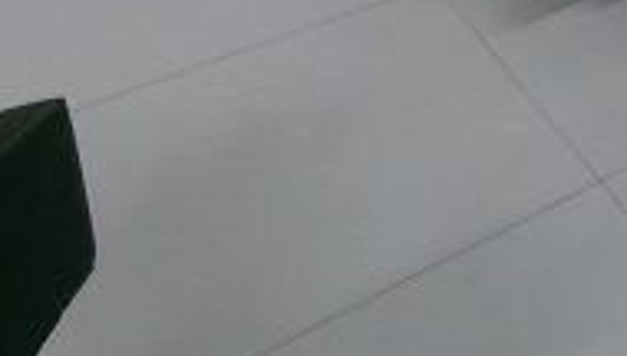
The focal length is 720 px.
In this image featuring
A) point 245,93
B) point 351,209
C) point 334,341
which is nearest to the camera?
point 334,341

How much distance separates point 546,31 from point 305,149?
9.6 centimetres

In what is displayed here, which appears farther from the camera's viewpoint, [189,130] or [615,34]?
[615,34]

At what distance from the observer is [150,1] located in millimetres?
243

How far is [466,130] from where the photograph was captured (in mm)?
216

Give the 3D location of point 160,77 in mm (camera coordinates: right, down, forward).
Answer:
(-46, -31, 226)

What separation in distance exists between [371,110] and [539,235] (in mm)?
63

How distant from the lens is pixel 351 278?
0.189 m

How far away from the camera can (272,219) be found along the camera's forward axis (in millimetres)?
199

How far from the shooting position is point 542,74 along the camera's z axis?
0.229 metres

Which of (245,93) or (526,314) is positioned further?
(245,93)

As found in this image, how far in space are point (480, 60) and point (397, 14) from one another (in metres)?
0.033

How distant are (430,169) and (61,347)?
0.356 ft

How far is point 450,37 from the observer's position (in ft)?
0.778

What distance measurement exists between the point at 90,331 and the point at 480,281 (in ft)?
0.327

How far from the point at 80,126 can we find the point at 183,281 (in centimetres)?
6.0

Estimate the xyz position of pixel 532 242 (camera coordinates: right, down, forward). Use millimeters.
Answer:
(61, 18, 195)

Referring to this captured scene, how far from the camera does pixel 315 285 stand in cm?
18.8

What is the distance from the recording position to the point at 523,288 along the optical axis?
18.8 cm

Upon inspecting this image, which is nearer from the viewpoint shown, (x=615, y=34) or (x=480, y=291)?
(x=480, y=291)

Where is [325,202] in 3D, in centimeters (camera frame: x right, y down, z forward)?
(0.4, 0.7, 20.2)

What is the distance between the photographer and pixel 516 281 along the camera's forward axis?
188mm

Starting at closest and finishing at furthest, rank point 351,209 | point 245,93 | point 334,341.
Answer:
point 334,341 < point 351,209 < point 245,93
